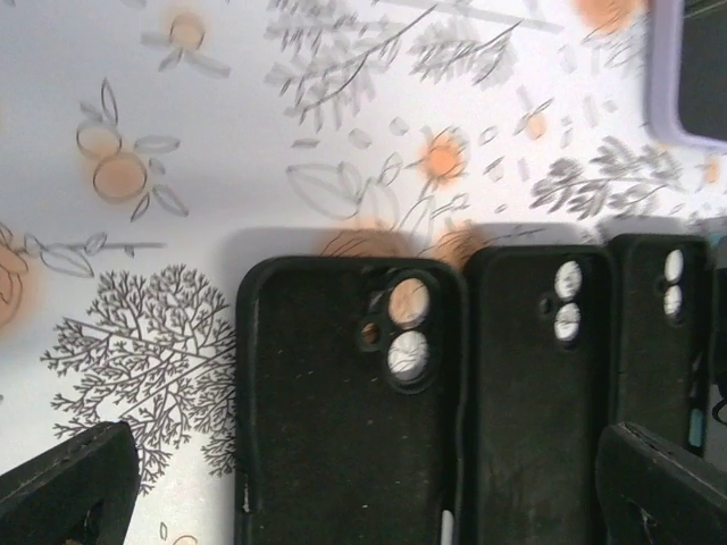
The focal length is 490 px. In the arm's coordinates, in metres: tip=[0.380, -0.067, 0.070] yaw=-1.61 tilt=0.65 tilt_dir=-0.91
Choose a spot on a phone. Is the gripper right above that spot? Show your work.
Phone: pixel (702, 70)
Where the gripper would land: (276, 386)
Offset right in the image: about 0.203 m
Offset up in the image: about 0.119 m
Image right, in the arm's axes = (cos(yaw), sin(yaw)) = (cos(-1.61), sin(-1.61)) = (-0.039, -0.999)
Image up, in the arm's axes = (-sin(yaw), cos(yaw)) = (0.999, -0.039)
Move = offset right * image right + offset up * image up = 0.203 * (-0.039, -0.999) + 0.119 * (0.999, -0.039) = (0.111, -0.207) m
Target = tip + move = (0.380, -0.067) + (0.111, -0.207) = (0.491, -0.274) m
Distance to move = sqrt(0.111^2 + (-0.207)^2) = 0.235 m
Lined up (within 0.02 m)? 0.235 >= 0.02, so no
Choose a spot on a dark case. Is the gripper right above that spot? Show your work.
Dark case: pixel (348, 443)
Where the gripper would land: (276, 386)
Offset right in the image: about 0.023 m
Offset up in the image: about -0.022 m
Image right, in the arm's axes = (cos(yaw), sin(yaw)) = (cos(-1.61), sin(-1.61)) = (-0.039, -0.999)
Image up, in the arm's axes = (-sin(yaw), cos(yaw)) = (0.999, -0.039)
Move = offset right * image right + offset up * image up = 0.023 * (-0.039, -0.999) + (-0.022) * (0.999, -0.039) = (-0.023, -0.022) m
Target = tip + move = (0.380, -0.067) + (-0.023, -0.022) = (0.357, -0.089) m
Distance to move = sqrt((-0.023)^2 + (-0.022)^2) = 0.032 m
Lined up (within 0.02 m)? 0.032 >= 0.02, so no
